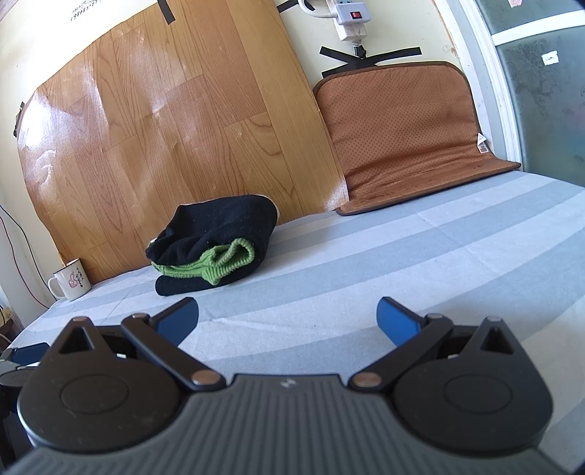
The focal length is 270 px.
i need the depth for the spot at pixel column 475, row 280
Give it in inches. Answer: About 6.6in.
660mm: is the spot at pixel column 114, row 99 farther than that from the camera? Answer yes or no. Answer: No.
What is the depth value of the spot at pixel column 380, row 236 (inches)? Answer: About 11.9in.
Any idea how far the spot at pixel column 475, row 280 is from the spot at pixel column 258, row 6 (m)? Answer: About 0.554m.
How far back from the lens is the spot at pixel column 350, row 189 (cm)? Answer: About 49.6cm.
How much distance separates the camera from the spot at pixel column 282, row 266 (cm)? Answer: About 31.7cm.
